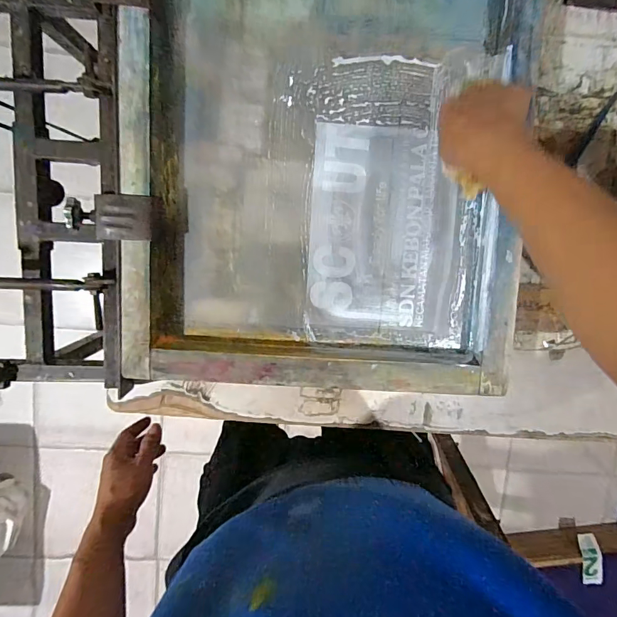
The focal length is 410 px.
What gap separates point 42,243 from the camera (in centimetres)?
55.4

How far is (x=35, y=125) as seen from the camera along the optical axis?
525 millimetres

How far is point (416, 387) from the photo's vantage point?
1.654ft

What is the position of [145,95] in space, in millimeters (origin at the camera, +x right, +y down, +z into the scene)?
(-181, -239, 452)

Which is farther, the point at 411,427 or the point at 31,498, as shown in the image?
the point at 31,498

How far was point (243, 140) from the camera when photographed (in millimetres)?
496

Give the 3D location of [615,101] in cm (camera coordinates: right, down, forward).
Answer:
(40.8, -27.5, 51.0)

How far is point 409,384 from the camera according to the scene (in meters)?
0.503

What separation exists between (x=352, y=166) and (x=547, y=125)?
0.884 ft

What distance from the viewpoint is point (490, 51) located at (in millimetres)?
477

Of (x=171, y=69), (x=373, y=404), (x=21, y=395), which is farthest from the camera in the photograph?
(x=21, y=395)

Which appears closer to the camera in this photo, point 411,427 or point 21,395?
point 411,427

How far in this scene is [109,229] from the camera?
0.475m

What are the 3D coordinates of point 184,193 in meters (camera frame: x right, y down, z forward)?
(-0.153, -0.144, 0.506)

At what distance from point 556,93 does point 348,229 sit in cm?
32.8

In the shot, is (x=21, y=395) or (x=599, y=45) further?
(x=21, y=395)

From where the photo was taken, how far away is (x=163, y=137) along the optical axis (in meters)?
0.485

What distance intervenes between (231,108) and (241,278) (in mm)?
207

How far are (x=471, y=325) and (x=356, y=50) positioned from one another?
0.373 meters

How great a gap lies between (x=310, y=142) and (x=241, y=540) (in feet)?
1.392

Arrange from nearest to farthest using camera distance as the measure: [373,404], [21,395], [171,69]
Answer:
[171,69], [373,404], [21,395]

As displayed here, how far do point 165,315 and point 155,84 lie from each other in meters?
0.273

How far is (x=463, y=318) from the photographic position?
1.727 ft
